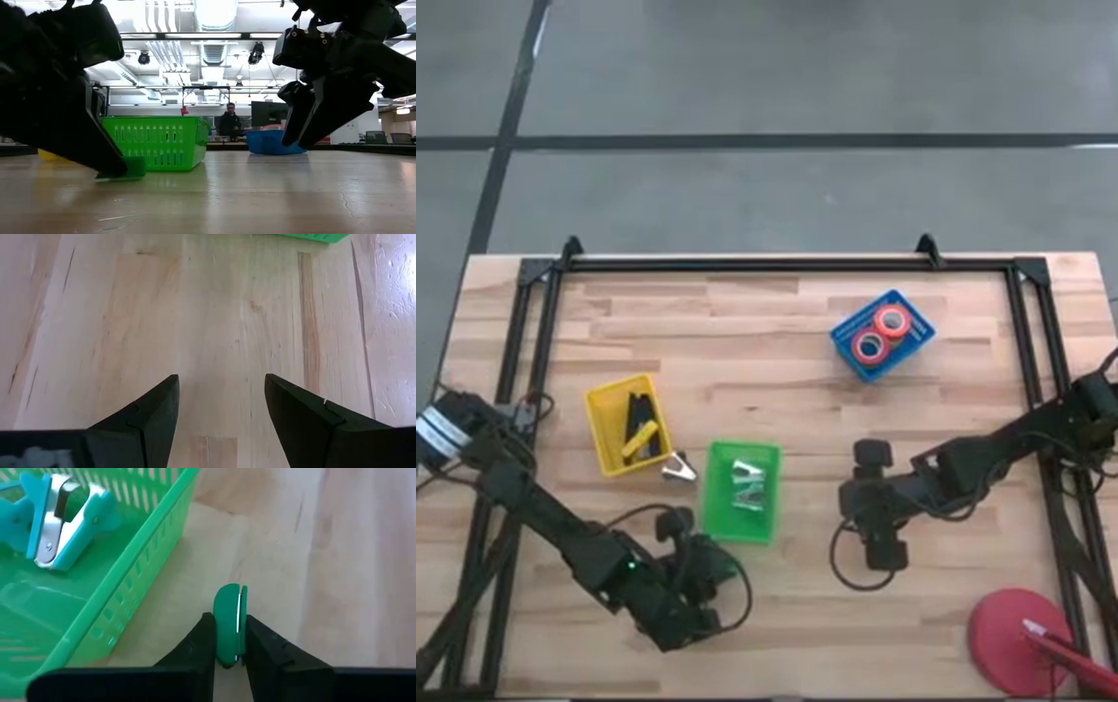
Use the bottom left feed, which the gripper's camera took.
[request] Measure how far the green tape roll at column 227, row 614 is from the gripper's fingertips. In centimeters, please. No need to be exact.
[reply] 1 centimeter
